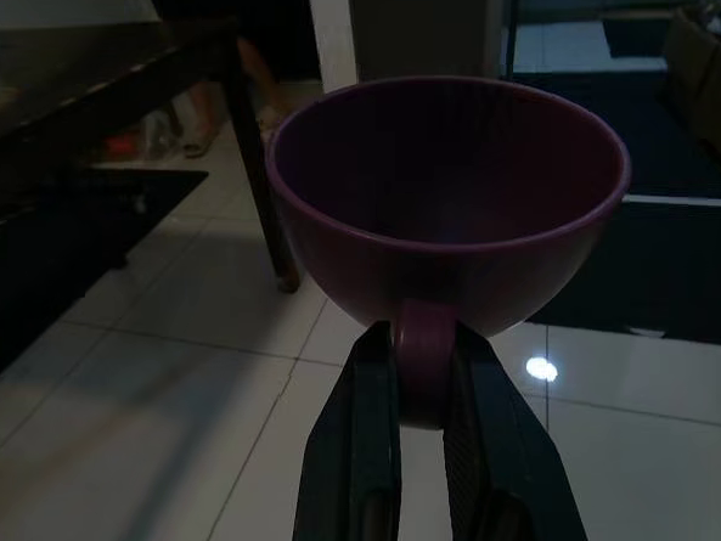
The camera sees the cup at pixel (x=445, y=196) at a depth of 17.1 cm.
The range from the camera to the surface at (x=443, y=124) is 15.7 cm.
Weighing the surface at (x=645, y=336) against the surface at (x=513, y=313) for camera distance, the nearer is the surface at (x=513, y=313).
